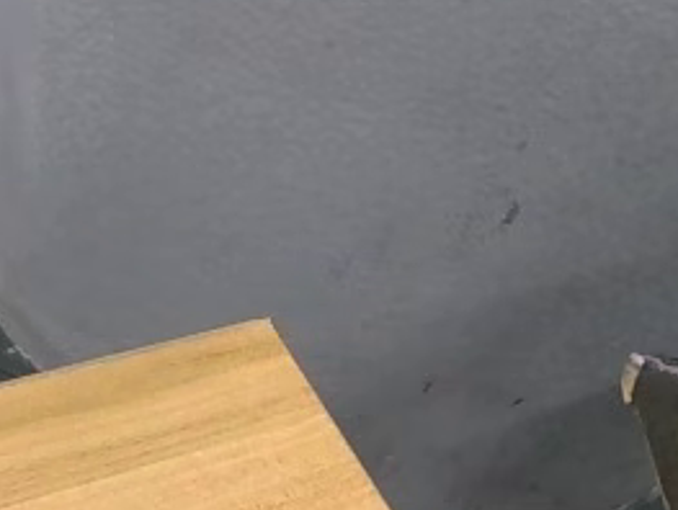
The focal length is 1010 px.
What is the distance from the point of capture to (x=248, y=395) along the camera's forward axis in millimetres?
259

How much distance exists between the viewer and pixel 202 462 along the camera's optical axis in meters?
0.24

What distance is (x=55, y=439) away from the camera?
234 millimetres

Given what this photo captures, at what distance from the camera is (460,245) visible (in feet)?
1.77

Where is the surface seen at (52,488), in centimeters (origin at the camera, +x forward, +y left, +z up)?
(22.3, 6.5, -5.4)

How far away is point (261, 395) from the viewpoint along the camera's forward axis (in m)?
0.26

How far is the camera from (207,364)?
0.867ft

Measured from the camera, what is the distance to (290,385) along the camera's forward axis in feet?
0.87

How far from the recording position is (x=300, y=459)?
24.7 cm

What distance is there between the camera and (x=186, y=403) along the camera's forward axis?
0.25 meters
